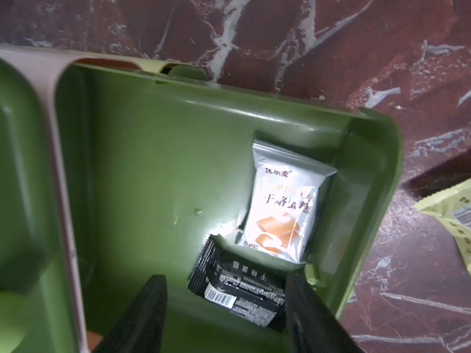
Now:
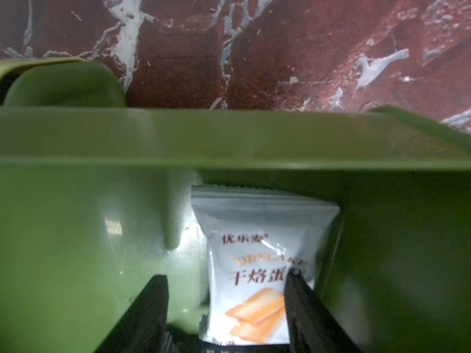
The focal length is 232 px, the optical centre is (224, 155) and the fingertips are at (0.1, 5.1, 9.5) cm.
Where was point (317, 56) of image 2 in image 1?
[339, 84]
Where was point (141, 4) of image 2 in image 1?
[233, 39]
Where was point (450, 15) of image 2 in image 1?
[428, 70]
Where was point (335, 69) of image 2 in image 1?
[350, 94]
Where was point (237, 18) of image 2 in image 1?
[290, 55]
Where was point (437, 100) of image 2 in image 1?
[420, 125]
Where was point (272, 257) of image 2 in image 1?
[292, 189]
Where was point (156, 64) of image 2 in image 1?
[233, 75]
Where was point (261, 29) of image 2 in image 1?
[305, 63]
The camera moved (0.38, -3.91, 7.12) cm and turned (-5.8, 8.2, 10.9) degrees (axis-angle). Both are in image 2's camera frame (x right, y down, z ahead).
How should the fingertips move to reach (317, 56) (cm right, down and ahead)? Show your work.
Same point in image 1: (339, 84)
Lens distortion: small
Without the rotation = (339, 84) rotated by (5.8, -8.2, -10.9) degrees = (287, 45)
Disparity in x = 287 − 317 = -30 px
Pixels from centre = 287 − 224 = 63 px
Depth = (focal length × move right − pixels from centre × move ahead) ÷ disparity = (232 × 0.38 − 63 × 7.12) ÷ (-30) = (88.16 − 448.56) ÷ (-30) = -360.4 ÷ (-30) = 12.0 cm
Right of the camera ≈ 4.8 cm
Down from the camera ≈ -4.8 cm
From the fingertips = (right, down, depth) − fingertips = (4.8, -4.8, 12.0) − (0.1, 5.1, 9.5) = (4.7, -9.9, 2.5) cm
Between the fingers? no
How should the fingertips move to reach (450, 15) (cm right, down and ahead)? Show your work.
Same point in image 1: (428, 70)
Lens distortion: small
Without the rotation = (428, 70) rotated by (5.8, -8.2, -10.9) degrees = (364, 20)
Disparity in x = 364 − 450 = -86 px
Pixels from centre = 364 − 224 = 140 px
Depth = (focal length × move right − pixels from centre × move ahead) ÷ disparity = (232 × 0.38 − 140 × 7.12) ÷ (-86) = (88.16 − 996.8) ÷ (-86) = -908.64 ÷ (-86) = 10.6 cm
Right of the camera ≈ 10.4 cm
Down from the camera ≈ -6.0 cm
From the fingertips = (right, down, depth) − fingertips = (10.4, -6.0, 10.6) − (0.1, 5.1, 9.5) = (10.3, -11.1, 1.1) cm
Between the fingers? no
